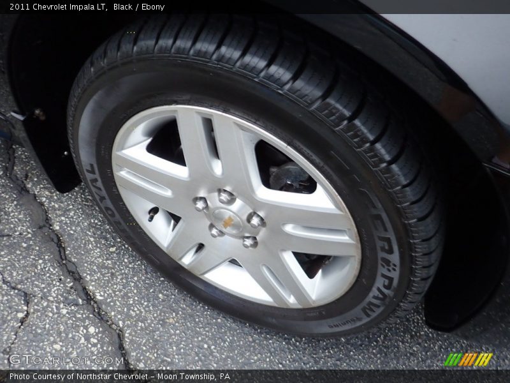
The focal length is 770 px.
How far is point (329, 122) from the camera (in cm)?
113.3
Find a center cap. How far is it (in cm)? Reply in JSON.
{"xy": [227, 221], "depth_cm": 134.3}
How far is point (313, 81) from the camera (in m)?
1.129
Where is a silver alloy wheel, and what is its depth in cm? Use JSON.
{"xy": [234, 209], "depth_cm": 131.4}
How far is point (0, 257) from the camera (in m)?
1.600
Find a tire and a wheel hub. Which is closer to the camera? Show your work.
Tire: pixel (295, 120), depth ≈ 115.0 cm
Wheel hub: pixel (229, 215), depth ≈ 132.9 cm
Compare the depths: 115.0 < 132.9
Answer: tire
